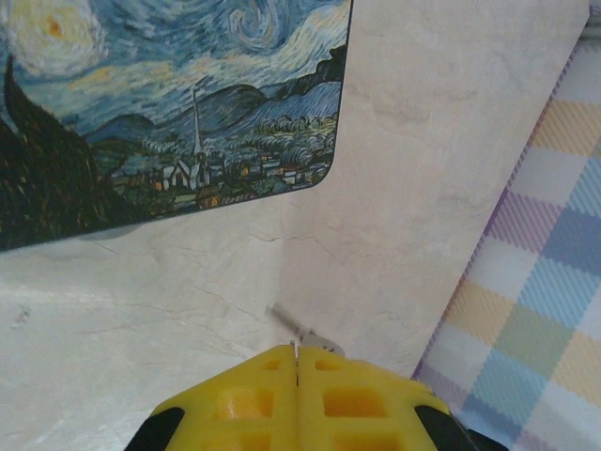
> When you look at this photo, can you tell me which of the two, the surface at column 119, row 198 or the surface at column 380, row 136, is positioned farther away from the camera that took it?
The surface at column 380, row 136
> How far does the surface at column 140, row 60 lie from the point of view of this shot?
10.8cm
> Is it the case that the surface at column 139, row 21 lies farther from the camera than the surface at column 234, row 316? (Y/N)
N
> Which sits closer to the camera, the surface at column 437, row 147 or the surface at column 564, row 92, in this frame?
The surface at column 437, row 147
